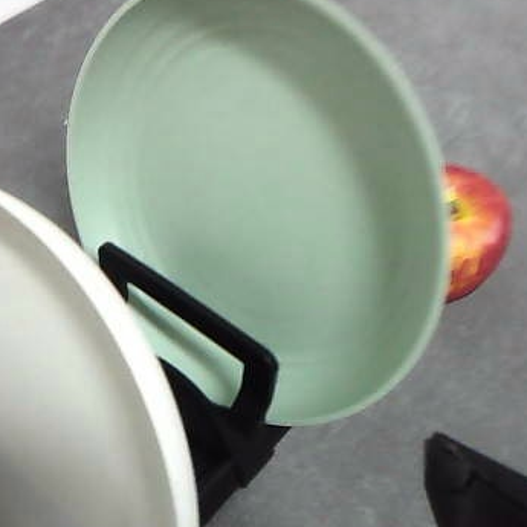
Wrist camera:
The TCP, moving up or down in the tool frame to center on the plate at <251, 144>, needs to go 37 mm up.
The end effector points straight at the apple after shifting 149 mm right and 2 mm up.
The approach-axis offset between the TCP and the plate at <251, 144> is 204 mm.
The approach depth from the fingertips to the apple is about 246 mm.
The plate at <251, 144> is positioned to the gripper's right.
